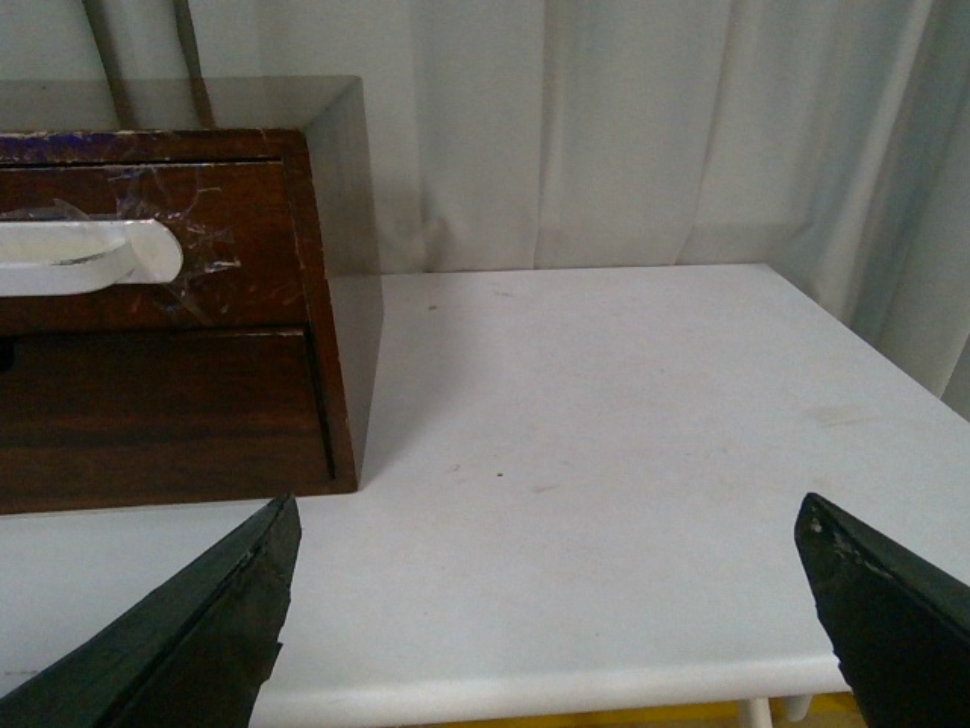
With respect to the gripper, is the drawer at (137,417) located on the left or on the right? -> left
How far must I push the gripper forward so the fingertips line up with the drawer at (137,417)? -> 7.7 inches
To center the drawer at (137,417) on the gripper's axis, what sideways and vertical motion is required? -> left: 7.9 inches; down: 4.6 inches
